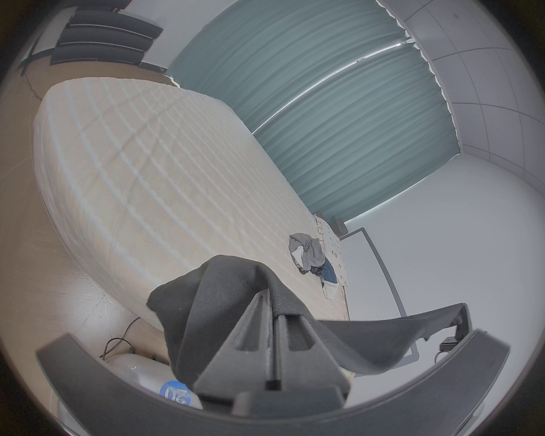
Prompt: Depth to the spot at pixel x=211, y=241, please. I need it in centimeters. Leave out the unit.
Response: 40.0

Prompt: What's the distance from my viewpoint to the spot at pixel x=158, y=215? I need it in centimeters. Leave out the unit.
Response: 29.8

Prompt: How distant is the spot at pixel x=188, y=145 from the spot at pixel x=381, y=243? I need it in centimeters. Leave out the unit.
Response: 177.1

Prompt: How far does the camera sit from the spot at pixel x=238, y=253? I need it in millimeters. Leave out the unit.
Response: 464

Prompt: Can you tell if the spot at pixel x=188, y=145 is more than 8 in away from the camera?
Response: Yes.

